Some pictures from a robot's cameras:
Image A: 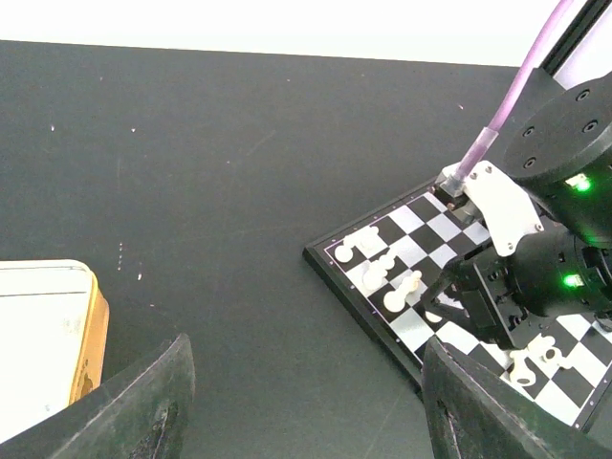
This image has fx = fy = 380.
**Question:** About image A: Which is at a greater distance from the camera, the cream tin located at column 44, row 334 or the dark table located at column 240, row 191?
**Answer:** The dark table

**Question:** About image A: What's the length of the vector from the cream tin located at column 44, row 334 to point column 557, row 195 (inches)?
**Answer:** 14.0 in

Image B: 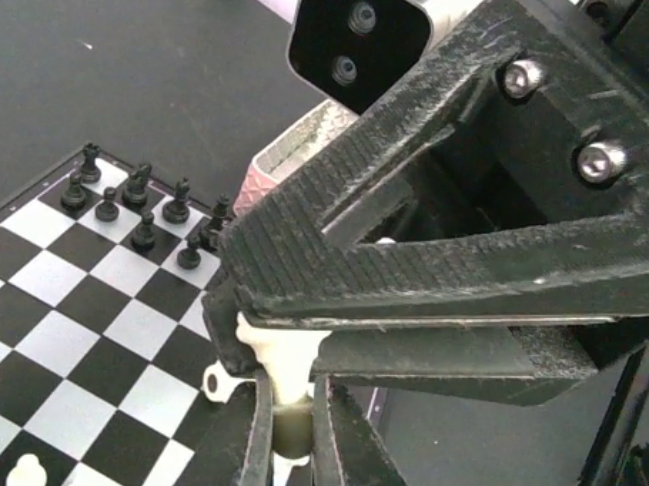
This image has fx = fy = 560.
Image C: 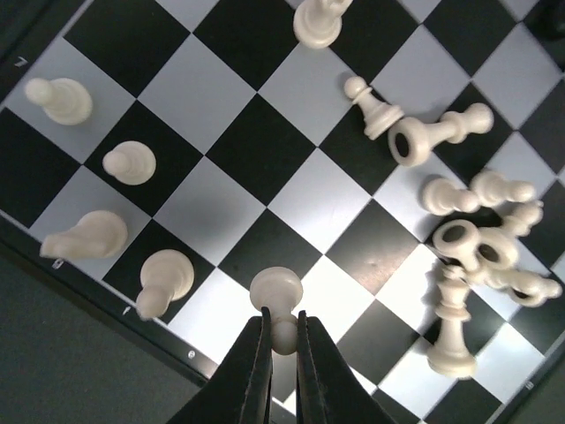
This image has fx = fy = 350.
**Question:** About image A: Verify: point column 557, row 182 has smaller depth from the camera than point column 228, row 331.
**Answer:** Yes

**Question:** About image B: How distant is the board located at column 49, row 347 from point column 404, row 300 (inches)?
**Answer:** 10.4 in

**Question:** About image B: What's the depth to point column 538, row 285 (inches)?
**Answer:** 3.3 in

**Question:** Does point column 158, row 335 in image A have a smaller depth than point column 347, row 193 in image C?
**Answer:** No

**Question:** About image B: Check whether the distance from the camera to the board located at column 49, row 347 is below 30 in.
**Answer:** Yes

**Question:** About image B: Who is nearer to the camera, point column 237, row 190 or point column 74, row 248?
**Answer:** Point column 74, row 248

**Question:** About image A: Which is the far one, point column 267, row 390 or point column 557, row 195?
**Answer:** Point column 267, row 390

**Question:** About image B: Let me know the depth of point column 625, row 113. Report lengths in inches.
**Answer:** 3.8 in

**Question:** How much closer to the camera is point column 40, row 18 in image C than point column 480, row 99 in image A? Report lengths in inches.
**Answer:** 21.6 in

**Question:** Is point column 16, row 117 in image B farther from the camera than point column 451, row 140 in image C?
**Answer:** Yes

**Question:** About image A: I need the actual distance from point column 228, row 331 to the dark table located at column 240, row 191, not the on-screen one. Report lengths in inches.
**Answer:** 6.5 in

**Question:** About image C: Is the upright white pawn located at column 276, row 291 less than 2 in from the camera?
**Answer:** No

